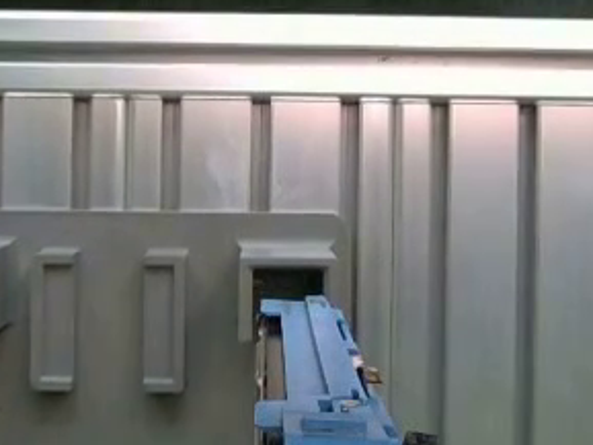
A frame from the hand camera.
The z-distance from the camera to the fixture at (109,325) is 13.9 inches.
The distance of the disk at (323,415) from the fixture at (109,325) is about 8.6 inches.
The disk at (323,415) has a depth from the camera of 5.9 inches.
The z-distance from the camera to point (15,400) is 13.9 inches.
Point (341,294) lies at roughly 14.1 inches from the camera.
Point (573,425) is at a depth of 14.8 inches.
